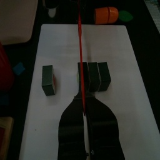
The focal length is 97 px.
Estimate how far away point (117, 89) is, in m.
0.23
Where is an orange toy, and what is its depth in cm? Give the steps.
Position in the image: (105, 14)
Endpoints: (94, 15), (118, 15)
Apparent span = 118 - 94 = 24 px
Real span ≈ 7.8 cm
Distance = focal length × real span / apparent span = 97 × 7.8 / 24 = 31.5 cm
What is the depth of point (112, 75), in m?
0.24
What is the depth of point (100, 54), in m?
0.27
